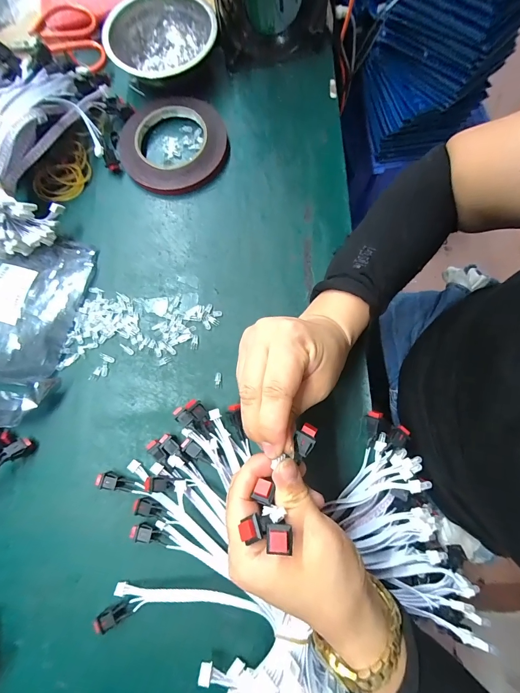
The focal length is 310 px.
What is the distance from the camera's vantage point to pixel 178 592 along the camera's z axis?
24.7cm

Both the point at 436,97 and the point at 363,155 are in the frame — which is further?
the point at 363,155

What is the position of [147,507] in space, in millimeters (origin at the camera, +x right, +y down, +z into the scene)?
(-98, 140, 267)

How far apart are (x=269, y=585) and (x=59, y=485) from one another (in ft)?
0.722

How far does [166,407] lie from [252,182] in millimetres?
264

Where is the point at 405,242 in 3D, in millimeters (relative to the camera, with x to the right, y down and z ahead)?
(133, -95, 280)

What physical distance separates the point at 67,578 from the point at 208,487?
14.2cm

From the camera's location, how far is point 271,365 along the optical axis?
187 mm

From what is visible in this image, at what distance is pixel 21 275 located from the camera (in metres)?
0.318

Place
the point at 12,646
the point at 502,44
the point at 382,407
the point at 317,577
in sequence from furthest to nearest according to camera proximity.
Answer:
1. the point at 502,44
2. the point at 382,407
3. the point at 12,646
4. the point at 317,577

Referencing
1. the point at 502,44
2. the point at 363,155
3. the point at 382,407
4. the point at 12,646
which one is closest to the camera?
the point at 12,646

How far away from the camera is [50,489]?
11.10 inches

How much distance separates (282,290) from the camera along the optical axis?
32.1cm

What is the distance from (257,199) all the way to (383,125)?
514mm

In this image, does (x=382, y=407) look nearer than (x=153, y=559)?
No

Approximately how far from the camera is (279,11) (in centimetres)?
33.5

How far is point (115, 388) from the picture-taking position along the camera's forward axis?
0.301 meters

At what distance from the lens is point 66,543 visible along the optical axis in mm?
273

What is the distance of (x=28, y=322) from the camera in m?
0.310

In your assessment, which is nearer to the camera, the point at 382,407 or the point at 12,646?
the point at 12,646

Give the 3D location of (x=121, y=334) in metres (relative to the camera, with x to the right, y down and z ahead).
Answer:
(-0.141, -0.013, 0.312)

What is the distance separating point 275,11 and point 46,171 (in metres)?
0.309

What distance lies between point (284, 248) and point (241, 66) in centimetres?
24.9
